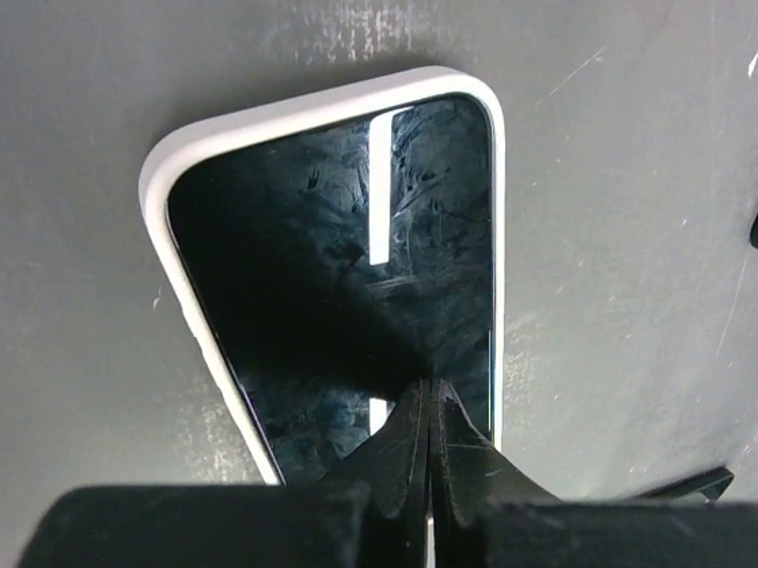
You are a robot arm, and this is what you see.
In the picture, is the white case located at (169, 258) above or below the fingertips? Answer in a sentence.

The white case located at (169, 258) appears above the fingertips in the picture.

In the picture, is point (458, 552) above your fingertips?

No.

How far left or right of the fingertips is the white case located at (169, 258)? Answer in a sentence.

The horizontal offset in the image from the tool tip to the white case located at (169, 258) is 4.8 cm left.

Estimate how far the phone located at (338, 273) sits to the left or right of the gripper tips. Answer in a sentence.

The side-to-side move that centers the gripper on the phone located at (338, 273) is 2.0 cm left.

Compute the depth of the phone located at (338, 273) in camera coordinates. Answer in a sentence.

The picture puts the phone located at (338, 273) at a depth of 11.6 cm.

